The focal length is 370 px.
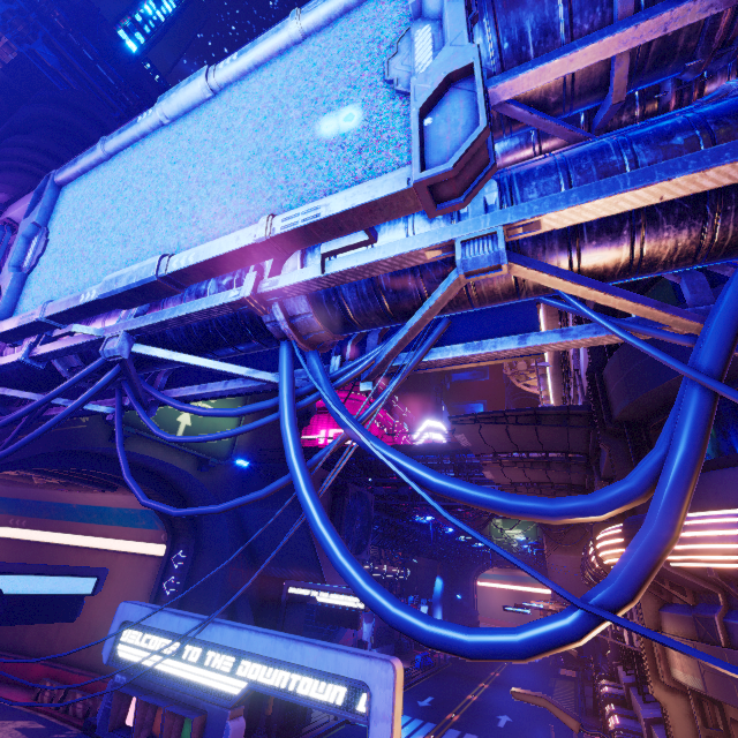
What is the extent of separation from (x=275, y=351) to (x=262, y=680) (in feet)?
16.9

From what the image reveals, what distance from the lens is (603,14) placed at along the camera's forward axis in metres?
3.80

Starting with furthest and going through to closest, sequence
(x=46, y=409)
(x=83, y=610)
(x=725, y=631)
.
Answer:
1. (x=83, y=610)
2. (x=46, y=409)
3. (x=725, y=631)

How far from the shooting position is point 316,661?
4.74m

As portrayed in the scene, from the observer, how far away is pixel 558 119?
16.2ft

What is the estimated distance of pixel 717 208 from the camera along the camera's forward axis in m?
2.92

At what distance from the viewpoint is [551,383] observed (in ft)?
57.2

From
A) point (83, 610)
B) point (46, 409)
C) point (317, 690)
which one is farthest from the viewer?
point (83, 610)

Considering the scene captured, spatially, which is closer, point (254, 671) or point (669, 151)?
point (669, 151)

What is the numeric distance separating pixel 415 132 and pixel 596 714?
42.2 metres

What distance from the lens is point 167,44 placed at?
75.8 meters

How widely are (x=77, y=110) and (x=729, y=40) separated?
2091cm

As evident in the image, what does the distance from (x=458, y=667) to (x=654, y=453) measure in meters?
50.2

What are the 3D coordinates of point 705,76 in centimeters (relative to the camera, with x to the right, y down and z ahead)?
(442, -385, 486)

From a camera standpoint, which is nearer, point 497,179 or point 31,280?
point 497,179

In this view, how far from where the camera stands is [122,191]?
200 inches

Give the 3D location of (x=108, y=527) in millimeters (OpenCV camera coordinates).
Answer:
(-18344, 11185, 26031)

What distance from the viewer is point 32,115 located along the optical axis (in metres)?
14.4

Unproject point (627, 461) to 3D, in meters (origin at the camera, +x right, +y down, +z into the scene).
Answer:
(5.94, 2.13, 8.47)

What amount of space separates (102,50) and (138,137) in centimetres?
3960

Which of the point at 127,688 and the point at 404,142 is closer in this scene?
the point at 404,142

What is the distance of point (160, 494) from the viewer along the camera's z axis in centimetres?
2098

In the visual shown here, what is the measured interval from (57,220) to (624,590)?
331 inches
